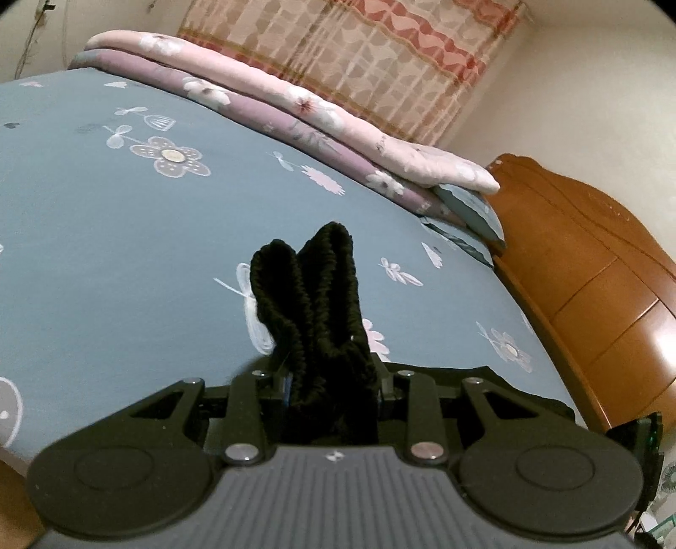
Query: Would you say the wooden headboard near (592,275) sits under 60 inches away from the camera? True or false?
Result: true
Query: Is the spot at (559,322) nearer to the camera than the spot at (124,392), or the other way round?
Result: the spot at (124,392)
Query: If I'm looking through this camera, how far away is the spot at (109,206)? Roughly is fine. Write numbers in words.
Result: thirteen inches
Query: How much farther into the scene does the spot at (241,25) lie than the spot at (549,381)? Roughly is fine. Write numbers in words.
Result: forty inches
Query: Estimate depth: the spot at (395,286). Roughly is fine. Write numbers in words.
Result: twenty-five inches
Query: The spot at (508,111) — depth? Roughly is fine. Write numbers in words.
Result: seventy-four inches
